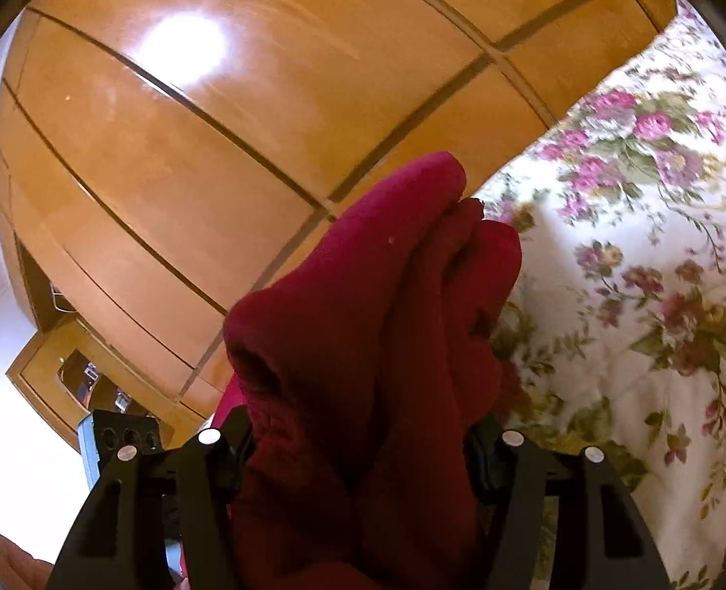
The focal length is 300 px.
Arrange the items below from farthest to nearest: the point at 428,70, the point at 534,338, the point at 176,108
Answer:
the point at 176,108 > the point at 428,70 > the point at 534,338

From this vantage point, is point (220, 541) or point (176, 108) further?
point (176, 108)

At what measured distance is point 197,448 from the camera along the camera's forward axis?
6.5 cm

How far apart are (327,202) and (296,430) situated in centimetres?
47.5

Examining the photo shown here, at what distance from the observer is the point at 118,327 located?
33.25 inches

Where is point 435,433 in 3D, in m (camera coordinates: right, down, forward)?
(0.019, 0.036, 0.070)

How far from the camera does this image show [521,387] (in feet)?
0.47

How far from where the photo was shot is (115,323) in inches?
32.71

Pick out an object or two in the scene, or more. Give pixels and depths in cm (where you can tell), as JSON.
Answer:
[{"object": "wooden wardrobe", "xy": [189, 150], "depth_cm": 45.6}, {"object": "flowered bedspread", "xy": [626, 272]}]

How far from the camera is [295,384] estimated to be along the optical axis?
6.6cm

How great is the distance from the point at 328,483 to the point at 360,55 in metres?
0.50

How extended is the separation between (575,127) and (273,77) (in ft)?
1.48

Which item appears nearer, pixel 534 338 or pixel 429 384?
pixel 429 384

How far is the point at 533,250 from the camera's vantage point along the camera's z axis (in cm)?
21.2

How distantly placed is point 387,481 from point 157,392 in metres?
1.43

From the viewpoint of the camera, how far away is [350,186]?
18.83 inches

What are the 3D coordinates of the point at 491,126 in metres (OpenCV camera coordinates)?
(0.199, -0.263, 0.376)

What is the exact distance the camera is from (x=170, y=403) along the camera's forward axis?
42.97 inches
